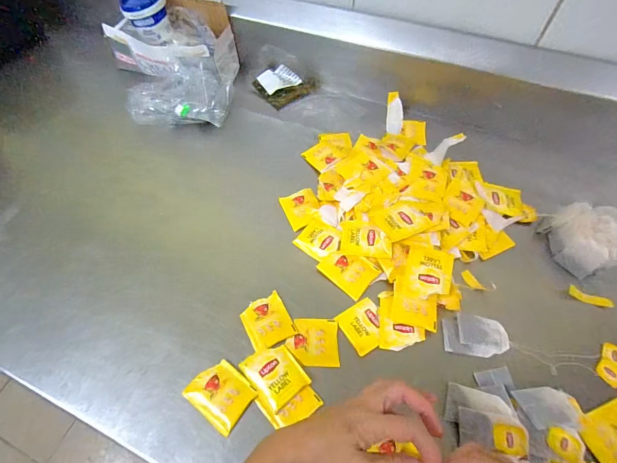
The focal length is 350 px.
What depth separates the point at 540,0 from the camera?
1.693ft

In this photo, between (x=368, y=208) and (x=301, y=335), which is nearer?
(x=301, y=335)

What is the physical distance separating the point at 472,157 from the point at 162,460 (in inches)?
27.36

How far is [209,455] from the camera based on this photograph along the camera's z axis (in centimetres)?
37.6

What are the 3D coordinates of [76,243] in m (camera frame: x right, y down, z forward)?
(-0.344, 0.017, 0.496)

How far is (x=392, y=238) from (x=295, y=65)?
0.442 m

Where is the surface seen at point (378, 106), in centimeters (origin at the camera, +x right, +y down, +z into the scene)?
(13.6, -24.5, 67.9)

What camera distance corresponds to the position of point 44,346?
42.1cm

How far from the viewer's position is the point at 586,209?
0.502 metres

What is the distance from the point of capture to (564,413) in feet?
1.325

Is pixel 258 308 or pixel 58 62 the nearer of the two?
pixel 258 308

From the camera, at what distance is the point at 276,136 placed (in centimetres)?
64.8

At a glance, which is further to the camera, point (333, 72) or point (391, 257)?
point (333, 72)

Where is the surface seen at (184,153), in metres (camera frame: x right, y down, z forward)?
(-0.218, -0.137, 0.594)

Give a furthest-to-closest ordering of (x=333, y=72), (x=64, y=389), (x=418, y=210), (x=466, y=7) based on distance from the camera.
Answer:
(x=333, y=72)
(x=466, y=7)
(x=418, y=210)
(x=64, y=389)

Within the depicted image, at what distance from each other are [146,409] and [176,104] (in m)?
0.491

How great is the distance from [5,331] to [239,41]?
64.0 centimetres

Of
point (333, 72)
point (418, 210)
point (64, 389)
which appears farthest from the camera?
point (333, 72)

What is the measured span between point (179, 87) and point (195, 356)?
0.487 meters

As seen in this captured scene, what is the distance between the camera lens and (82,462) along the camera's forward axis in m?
1.087

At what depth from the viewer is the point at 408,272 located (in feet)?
1.552

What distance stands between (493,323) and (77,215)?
613 mm

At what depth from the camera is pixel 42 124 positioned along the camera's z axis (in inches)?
28.54
